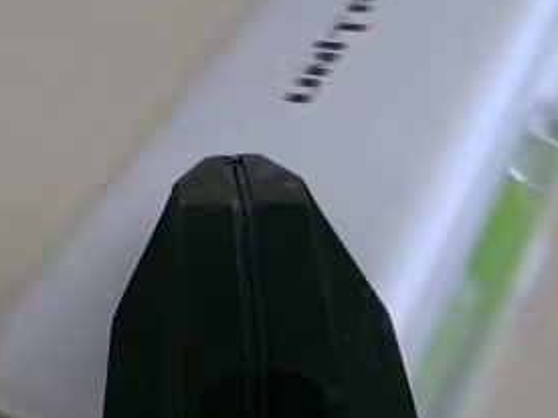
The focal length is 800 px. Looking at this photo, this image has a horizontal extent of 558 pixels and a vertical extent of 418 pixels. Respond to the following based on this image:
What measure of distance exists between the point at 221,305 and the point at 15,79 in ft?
0.492

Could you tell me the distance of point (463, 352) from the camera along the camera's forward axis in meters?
0.199

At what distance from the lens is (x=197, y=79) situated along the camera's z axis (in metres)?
0.220

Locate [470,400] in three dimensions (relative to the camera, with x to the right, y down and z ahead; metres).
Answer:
(0.044, 0.044, 0.196)

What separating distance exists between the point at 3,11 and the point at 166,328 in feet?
0.554

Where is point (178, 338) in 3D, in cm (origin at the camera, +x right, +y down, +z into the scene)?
(-1.0, 1.3, 8.0)

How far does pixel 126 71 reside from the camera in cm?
21.8

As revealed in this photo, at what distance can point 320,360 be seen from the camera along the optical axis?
7.7 centimetres

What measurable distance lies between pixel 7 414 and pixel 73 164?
6.7cm

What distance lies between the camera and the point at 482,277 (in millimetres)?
205

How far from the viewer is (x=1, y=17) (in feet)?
0.719

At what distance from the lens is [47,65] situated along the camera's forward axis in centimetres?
21.4

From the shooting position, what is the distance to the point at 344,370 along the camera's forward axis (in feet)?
0.249

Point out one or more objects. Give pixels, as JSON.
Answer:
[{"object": "lid", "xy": [395, 53]}]
